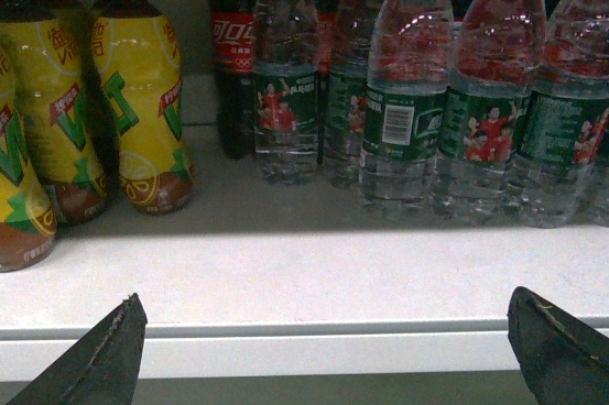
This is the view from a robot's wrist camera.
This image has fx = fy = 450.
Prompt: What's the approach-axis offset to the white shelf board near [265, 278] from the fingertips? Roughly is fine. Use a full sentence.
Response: The gripper's remaining advance to be level with the white shelf board near [265, 278] is 19 cm.

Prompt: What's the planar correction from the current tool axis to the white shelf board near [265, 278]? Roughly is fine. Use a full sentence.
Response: The sideways and vertical offset from the gripper's axis to the white shelf board near [265, 278] is 2 cm to the left and 14 cm down.

